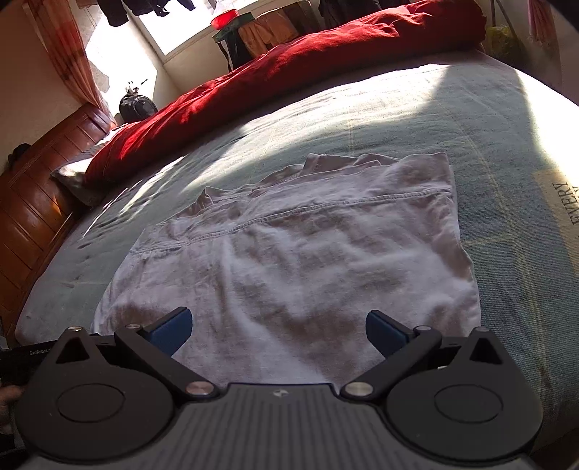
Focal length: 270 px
(1) Which is closest to the camera between the point at (162,275) and the point at (312,261)?
Solution: point at (312,261)
(2) The point at (285,180) is how far from the camera? Report lengths in inches.
Solution: 13.4
(3) Is it the point at (286,233) or the point at (149,46) that's farther from the camera?
Solution: point at (149,46)
(4) How much further from the lens than the point at (221,329) is the point at (269,111)? Report lengths in inches.
Solution: 17.3
(5) Length of the straight line joining the point at (286,233) and the point at (312,261)? Report lengths in inches.
Solution: 2.0
